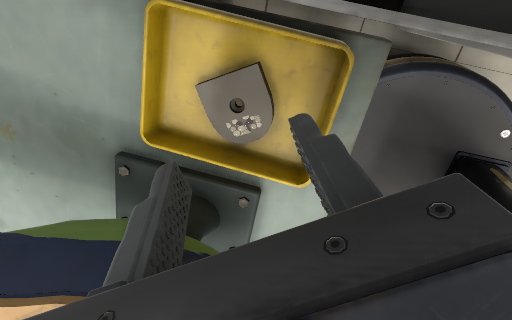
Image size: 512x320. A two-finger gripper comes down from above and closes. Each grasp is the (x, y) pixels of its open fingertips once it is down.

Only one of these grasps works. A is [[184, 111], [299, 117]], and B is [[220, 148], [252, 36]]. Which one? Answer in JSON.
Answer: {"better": "A", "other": "blocked"}

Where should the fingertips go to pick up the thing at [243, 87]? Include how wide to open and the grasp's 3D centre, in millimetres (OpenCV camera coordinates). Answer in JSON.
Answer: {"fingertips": [[199, 114], [284, 99]], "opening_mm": 67, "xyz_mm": [-12, -39, 229]}

